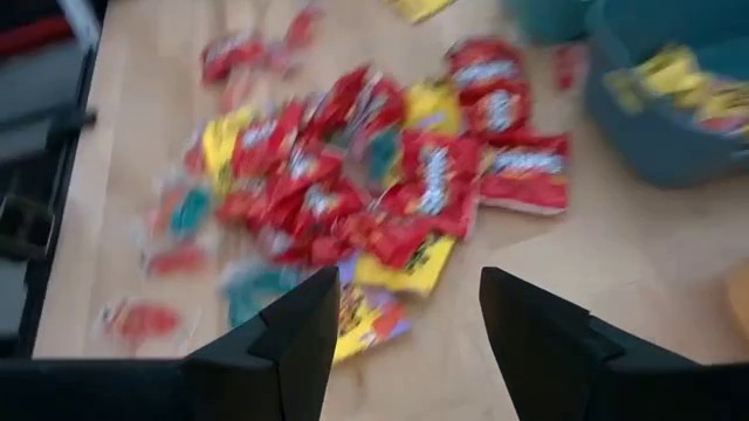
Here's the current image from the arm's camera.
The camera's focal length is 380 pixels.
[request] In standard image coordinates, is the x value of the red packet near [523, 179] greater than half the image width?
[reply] yes
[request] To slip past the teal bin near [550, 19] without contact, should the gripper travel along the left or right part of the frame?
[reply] left
